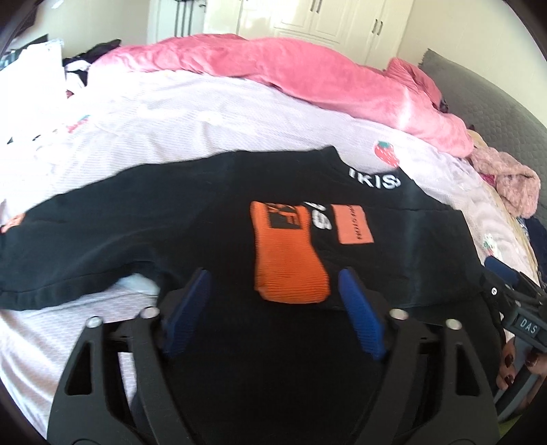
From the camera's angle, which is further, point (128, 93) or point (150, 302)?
point (128, 93)

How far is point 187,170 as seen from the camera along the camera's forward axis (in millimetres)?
201

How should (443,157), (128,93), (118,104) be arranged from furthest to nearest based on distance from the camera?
(443,157)
(128,93)
(118,104)

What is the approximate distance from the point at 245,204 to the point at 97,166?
0.198 m

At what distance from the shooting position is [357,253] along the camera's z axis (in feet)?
0.604

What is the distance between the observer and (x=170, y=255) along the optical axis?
0.133m

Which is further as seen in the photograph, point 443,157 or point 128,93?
point 443,157

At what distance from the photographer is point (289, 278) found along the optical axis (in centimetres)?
14.6

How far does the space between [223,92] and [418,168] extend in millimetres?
410

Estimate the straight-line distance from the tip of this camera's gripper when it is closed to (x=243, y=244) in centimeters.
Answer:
3.9

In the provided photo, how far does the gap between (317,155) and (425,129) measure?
0.400 meters

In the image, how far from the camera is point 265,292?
13.9 cm

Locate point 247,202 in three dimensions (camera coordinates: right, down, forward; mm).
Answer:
(-23, -14, 187)

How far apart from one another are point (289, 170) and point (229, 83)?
1.010ft

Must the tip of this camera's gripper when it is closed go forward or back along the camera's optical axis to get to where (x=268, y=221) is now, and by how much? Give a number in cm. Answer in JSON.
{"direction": "forward", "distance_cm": 4.1}

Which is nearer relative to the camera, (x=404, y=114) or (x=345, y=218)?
(x=345, y=218)

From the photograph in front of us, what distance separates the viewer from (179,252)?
0.137 meters

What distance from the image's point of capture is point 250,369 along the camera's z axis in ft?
0.337

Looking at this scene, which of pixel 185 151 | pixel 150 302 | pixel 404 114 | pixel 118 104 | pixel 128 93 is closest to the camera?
pixel 150 302

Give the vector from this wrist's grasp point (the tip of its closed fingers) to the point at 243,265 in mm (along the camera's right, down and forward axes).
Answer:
(-21, -1, 17)

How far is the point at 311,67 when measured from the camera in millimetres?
395

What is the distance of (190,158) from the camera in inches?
8.94

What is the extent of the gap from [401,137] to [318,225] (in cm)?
39.1

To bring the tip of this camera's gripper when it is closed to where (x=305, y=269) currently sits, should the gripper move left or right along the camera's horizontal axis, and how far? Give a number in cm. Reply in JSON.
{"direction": "right", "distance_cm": 2.4}

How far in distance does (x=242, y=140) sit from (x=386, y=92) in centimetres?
36.3

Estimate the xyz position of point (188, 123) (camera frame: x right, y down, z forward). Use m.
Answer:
(-0.123, -0.138, 0.266)

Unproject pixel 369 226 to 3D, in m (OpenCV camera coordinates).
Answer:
(0.103, 0.009, 0.211)
